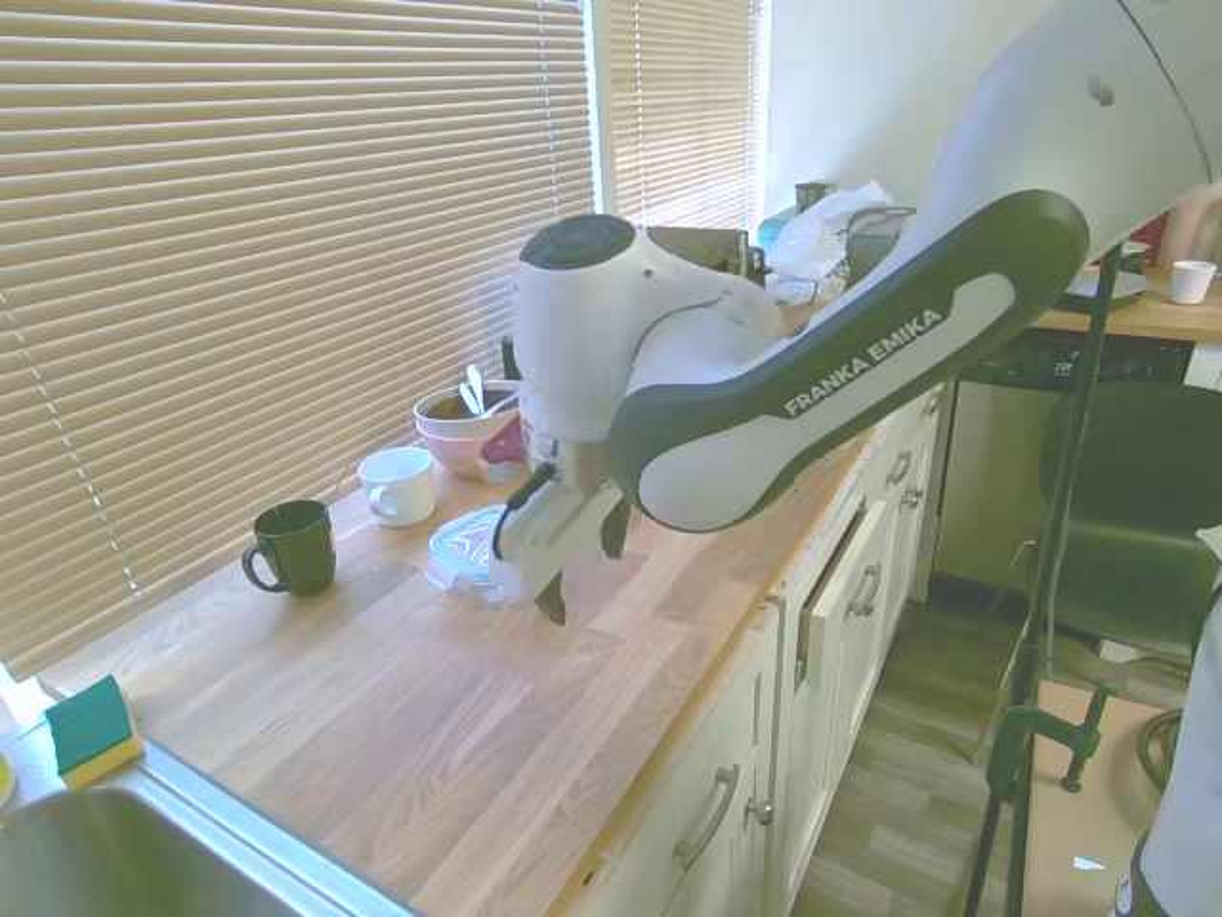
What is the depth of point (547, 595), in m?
0.629
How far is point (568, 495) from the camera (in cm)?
54.5
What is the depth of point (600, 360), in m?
0.467
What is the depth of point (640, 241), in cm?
45.0
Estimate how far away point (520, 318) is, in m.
0.476
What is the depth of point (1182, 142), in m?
0.315
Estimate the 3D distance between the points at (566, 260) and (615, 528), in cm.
30.7
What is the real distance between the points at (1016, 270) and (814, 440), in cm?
11.8
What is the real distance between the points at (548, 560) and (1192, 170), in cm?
42.8
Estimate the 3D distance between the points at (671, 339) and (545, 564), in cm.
20.4
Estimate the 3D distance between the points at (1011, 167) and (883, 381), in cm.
10.5
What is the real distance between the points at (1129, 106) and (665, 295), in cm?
23.6
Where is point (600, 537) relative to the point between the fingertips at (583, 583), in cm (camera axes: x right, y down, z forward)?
1.6, -4.1, 1.5
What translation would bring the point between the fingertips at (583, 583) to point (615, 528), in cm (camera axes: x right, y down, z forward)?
3.0, -5.2, -0.8
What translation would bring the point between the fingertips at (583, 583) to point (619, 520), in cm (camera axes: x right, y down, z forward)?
3.3, -5.9, -1.7
